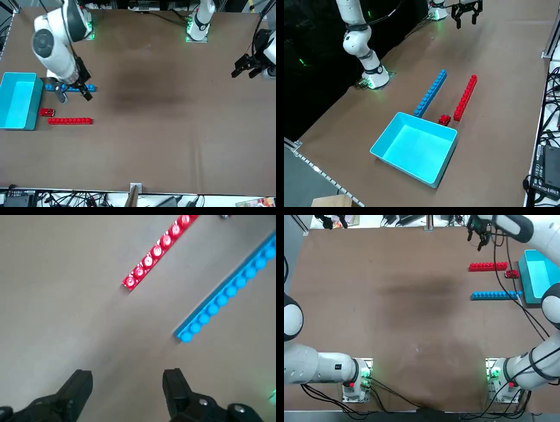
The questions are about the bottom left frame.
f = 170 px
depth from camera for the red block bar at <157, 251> Depth: 39.8 cm.
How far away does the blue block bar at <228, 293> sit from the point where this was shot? That's 41.4 cm.
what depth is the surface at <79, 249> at The camera is 41.7 cm from the surface at <79, 249>.
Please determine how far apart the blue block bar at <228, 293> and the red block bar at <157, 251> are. The distance is about 20.3 cm.
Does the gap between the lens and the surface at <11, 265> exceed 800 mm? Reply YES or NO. NO.
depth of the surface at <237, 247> About 43.6 cm from the camera.
